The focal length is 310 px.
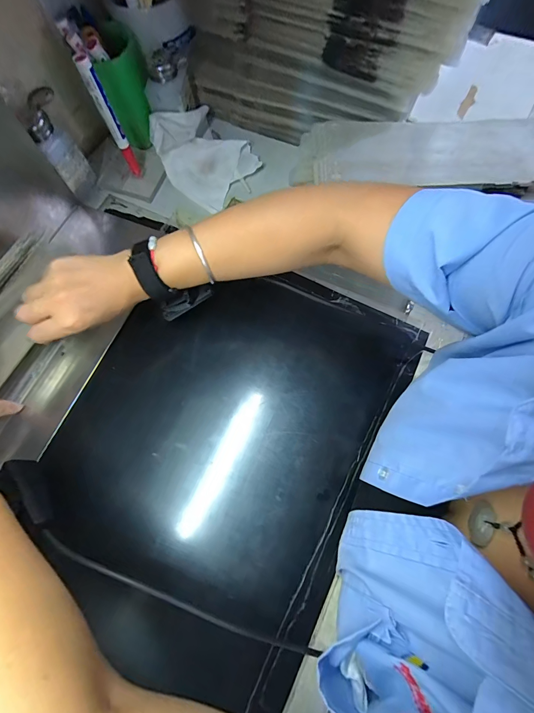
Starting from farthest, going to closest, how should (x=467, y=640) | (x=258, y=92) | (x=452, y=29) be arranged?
(x=258, y=92), (x=452, y=29), (x=467, y=640)

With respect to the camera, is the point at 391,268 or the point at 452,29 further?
the point at 452,29

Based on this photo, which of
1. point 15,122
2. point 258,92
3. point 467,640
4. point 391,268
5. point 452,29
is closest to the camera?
point 467,640

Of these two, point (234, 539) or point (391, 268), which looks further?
point (234, 539)

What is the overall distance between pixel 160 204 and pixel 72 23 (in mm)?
216

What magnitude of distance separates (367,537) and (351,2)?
20.61 inches

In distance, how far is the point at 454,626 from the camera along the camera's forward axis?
0.141 meters

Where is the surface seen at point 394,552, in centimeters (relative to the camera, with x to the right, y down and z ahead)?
(9.3, 14.3, 22.6)

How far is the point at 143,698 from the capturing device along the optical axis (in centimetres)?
18.9

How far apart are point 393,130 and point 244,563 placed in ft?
1.785

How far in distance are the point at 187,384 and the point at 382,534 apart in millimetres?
255

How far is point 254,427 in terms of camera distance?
1.172 feet

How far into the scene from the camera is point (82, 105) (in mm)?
447

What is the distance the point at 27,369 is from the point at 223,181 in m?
0.376

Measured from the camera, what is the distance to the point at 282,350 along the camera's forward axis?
0.387 m

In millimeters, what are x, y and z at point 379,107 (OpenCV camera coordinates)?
(148, -327, 408)

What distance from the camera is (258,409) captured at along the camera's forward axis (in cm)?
36.5

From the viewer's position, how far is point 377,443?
30.0 centimetres

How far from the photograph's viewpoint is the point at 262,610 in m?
0.298

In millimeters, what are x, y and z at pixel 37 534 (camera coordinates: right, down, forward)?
(-194, 150, 262)

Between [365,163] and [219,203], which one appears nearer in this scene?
[365,163]

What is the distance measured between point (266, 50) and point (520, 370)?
49.1 cm

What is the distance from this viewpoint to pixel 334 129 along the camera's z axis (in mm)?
400
